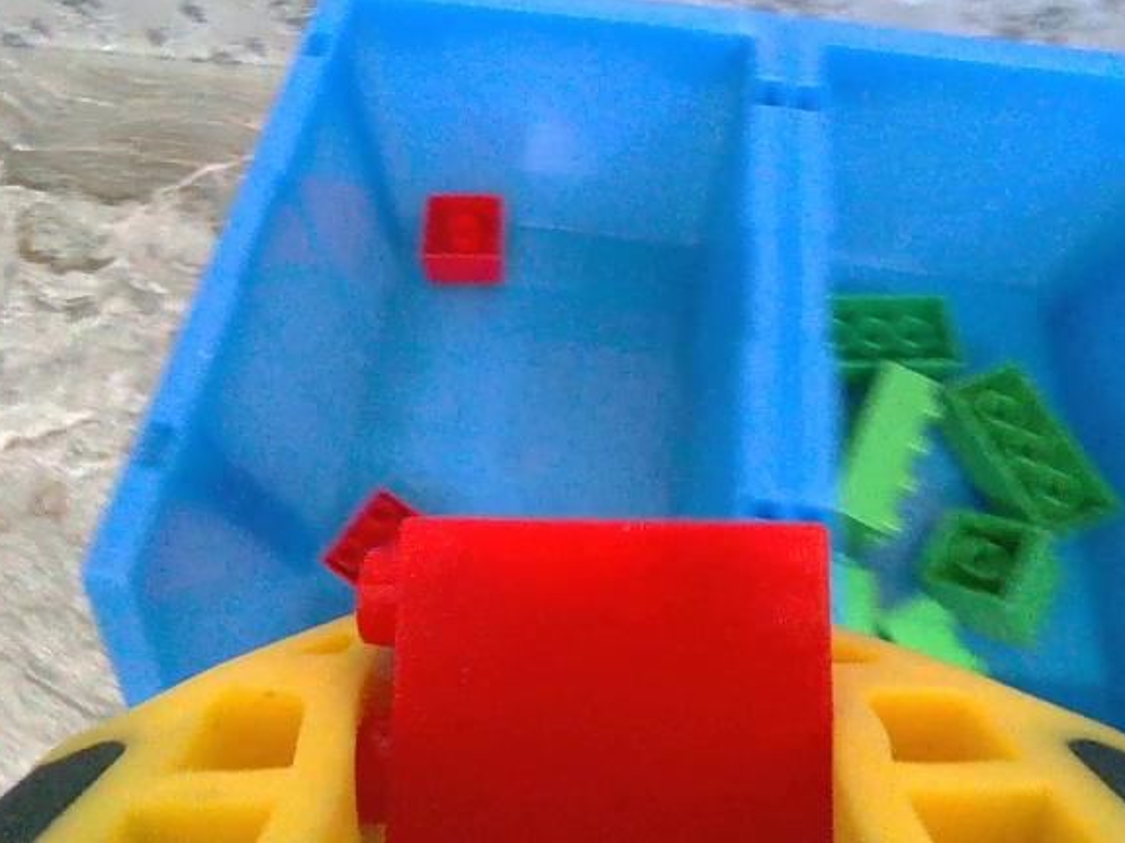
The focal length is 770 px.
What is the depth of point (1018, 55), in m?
0.243
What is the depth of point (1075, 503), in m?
0.265
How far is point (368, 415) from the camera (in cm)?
29.9
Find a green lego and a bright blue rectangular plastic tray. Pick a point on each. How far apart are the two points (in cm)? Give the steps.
Green lego: at (1026, 462), depth ≈ 27.3 cm
Bright blue rectangular plastic tray: at (705, 169), depth ≈ 29.4 cm
Difference across the image ≈ 15.7 cm
Depth difference = 29.4 − 27.3 = 2.1 cm
Total distance = √(difference across the image² + depth difference²) = √(15.7² + 2.1²) = 15.8 cm
